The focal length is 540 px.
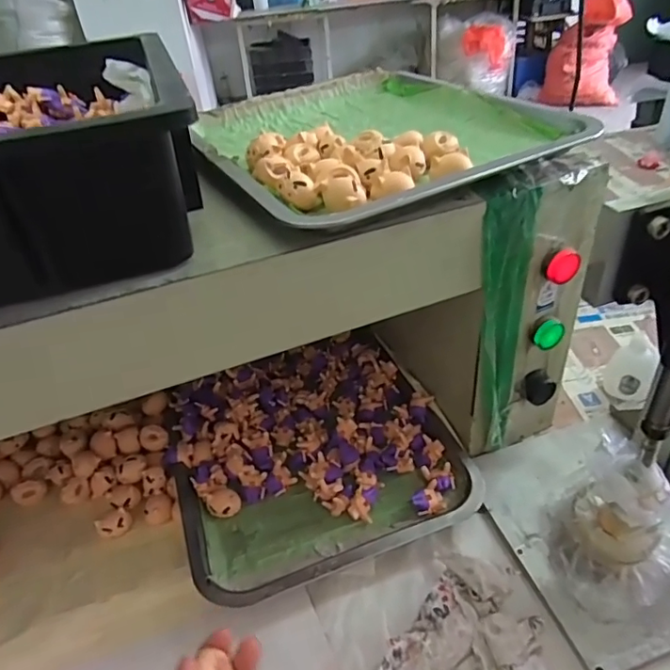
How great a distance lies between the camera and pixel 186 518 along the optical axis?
1.546ft

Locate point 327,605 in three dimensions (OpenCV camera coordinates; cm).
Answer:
(-0.6, 21.9, 43.3)

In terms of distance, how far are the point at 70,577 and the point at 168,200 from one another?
349 mm

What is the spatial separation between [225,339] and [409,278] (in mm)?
222

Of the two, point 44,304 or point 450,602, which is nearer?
point 44,304

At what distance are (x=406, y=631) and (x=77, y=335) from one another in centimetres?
42.0

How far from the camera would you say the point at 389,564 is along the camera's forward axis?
1.488 ft

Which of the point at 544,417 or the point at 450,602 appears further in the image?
the point at 544,417

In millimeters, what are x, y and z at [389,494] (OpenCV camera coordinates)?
(50, 147, 494)

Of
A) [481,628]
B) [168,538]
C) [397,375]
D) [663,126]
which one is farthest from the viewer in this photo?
[663,126]

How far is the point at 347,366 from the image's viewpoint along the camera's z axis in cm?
62.9

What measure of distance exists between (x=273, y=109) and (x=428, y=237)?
0.211m

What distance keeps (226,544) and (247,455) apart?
8.7 centimetres

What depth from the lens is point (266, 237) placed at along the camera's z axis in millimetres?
350

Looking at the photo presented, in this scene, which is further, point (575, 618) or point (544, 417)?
point (544, 417)

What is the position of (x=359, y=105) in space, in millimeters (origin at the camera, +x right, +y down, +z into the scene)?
(26, -242, 565)

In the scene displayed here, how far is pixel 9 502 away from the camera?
0.518 metres

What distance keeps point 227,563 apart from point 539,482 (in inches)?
11.43

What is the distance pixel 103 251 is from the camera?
0.300m

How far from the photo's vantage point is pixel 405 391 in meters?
0.582

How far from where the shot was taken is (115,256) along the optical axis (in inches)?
11.99

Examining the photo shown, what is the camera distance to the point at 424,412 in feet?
1.796

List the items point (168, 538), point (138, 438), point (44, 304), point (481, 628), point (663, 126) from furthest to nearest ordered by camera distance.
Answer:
point (663, 126) > point (138, 438) > point (168, 538) > point (481, 628) > point (44, 304)
